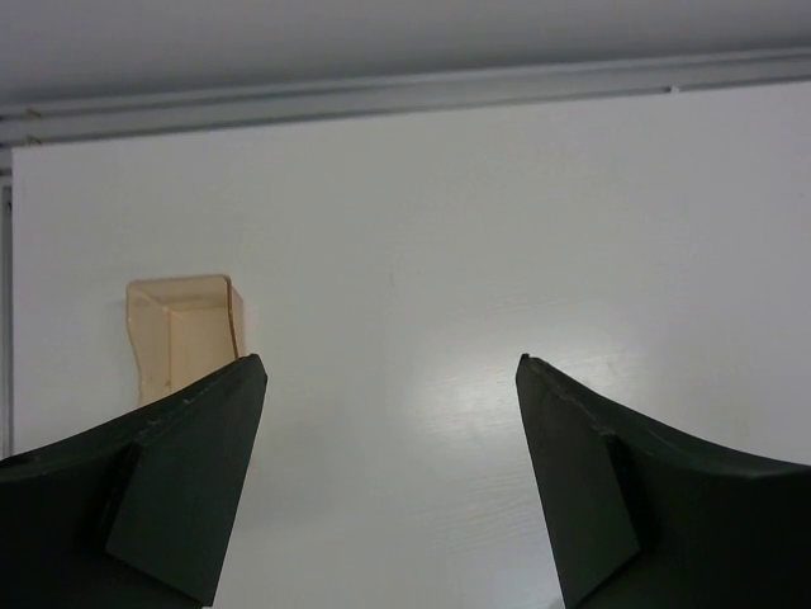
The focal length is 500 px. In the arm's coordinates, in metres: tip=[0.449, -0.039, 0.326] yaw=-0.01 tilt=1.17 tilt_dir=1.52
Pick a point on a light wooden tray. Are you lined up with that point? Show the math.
Light wooden tray: at (184, 320)
Spot straight below the gripper: (368, 426)
Error right in the picture ≈ -0.165 m
Error up in the picture ≈ 0.091 m
Picture right, in the arm's axes = (cos(yaw), sin(yaw)) = (cos(-0.01), sin(-0.01)) = (1.000, -0.010)
Picture up, in the arm's axes = (-sin(yaw), cos(yaw)) = (0.010, 1.000)
Move = error right × picture right + error up × picture up = -0.165 × (1.000, -0.010) + 0.091 × (0.010, 1.000) = (-0.164, 0.093) m
Goal = tip + move = (0.449, -0.039) + (-0.164, 0.093) = (0.285, 0.054) m
Length of the move = √((-0.164)² + 0.093²) = 0.189 m
Lined up (within 0.02 m)? 0.189 ≥ 0.02, so no
